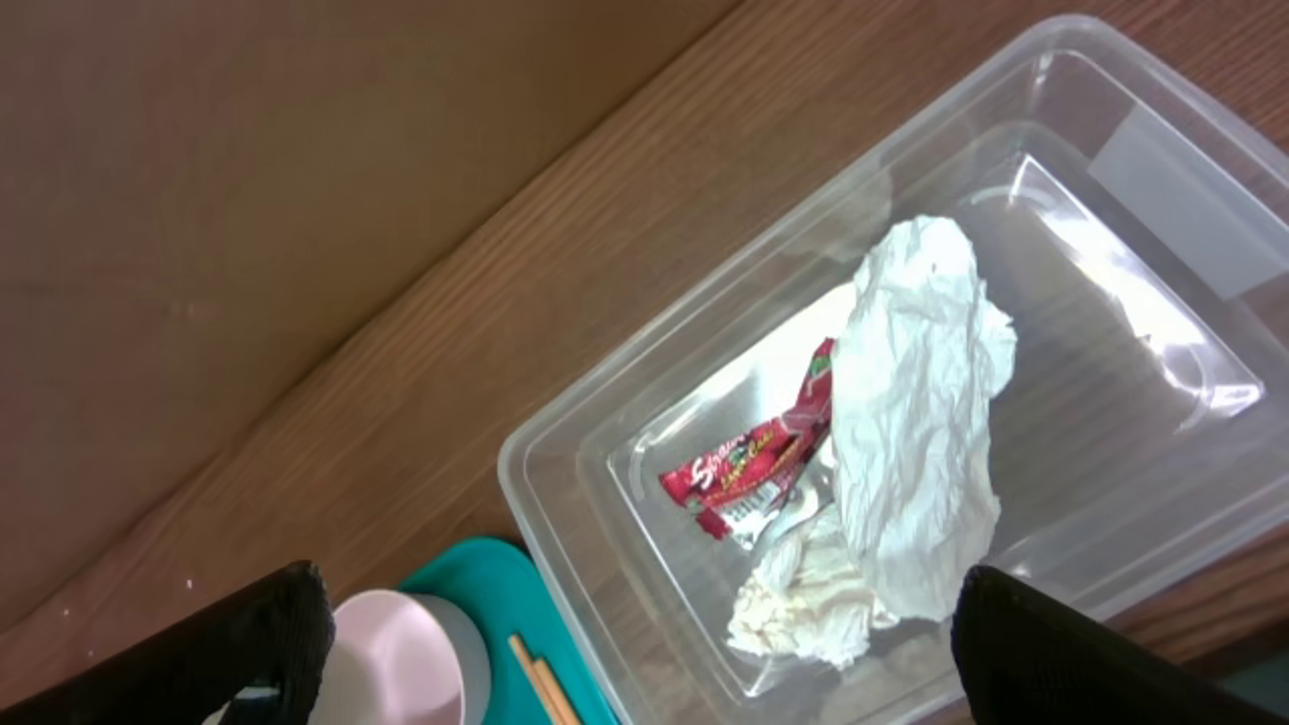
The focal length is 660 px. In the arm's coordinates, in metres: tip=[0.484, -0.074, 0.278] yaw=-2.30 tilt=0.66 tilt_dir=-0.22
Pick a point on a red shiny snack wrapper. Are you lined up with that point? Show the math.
Red shiny snack wrapper: at (732, 484)
Going straight down, the gripper lands at: (825, 489)
Offset right in the picture ≈ -0.042 m
Offset up in the picture ≈ 0.004 m
Picture right, in the arm's axes = (cos(yaw), sin(yaw)) = (cos(-2.30), sin(-2.30)) = (-0.666, -0.746)
Picture up, in the arm's axes = (-sin(yaw), cos(yaw)) = (0.746, -0.666)
Move = offset right × picture right + offset up × picture up = -0.042 × (-0.666, -0.746) + 0.004 × (0.746, -0.666) = (0.031, 0.029) m
New position = tip + move = (0.484, -0.074) + (0.031, 0.029) = (0.515, -0.045) m
Length of the move = √(0.031² + 0.029²) = 0.042 m
Lined up (within 0.02 m)? 0.042 ≥ 0.02, so no
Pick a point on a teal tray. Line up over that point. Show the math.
Teal tray: at (486, 576)
Going straight down, the gripper lands at: (825, 489)
Offset right in the picture ≈ -0.217 m
Offset up in the picture ≈ -0.061 m
Picture right, in the arm's axes = (cos(yaw), sin(yaw)) = (cos(-2.30), sin(-2.30)) = (-0.666, -0.746)
Picture up, in the arm's axes = (-sin(yaw), cos(yaw)) = (0.746, -0.666)
Move = offset right × picture right + offset up × picture up = -0.217 × (-0.666, -0.746) + (-0.061) × (0.746, -0.666) = (0.099, 0.203) m
New position = tip + move = (0.484, -0.074) + (0.099, 0.203) = (0.583, 0.129) m
Length of the move = √(0.099² + 0.203²) = 0.226 m
Lined up to begin with (within 0.02 m)? 0.226 ≥ 0.02, so no
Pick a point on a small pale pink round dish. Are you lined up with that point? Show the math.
Small pale pink round dish: at (391, 673)
Going straight down, the gripper lands at: (825, 489)
Offset right in the picture ≈ -0.254 m
Offset up in the picture ≈ -0.115 m
Picture right, in the arm's axes = (cos(yaw), sin(yaw)) = (cos(-2.30), sin(-2.30)) = (-0.666, -0.746)
Picture up, in the arm's axes = (-sin(yaw), cos(yaw)) = (0.746, -0.666)
Move = offset right × picture right + offset up × picture up = -0.254 × (-0.666, -0.746) + (-0.115) × (0.746, -0.666) = (0.083, 0.266) m
New position = tip + move = (0.484, -0.074) + (0.083, 0.266) = (0.567, 0.192) m
Length of the move = √(0.083² + 0.266²) = 0.279 m
Lined up (within 0.02 m)? 0.279 ≥ 0.02, so no
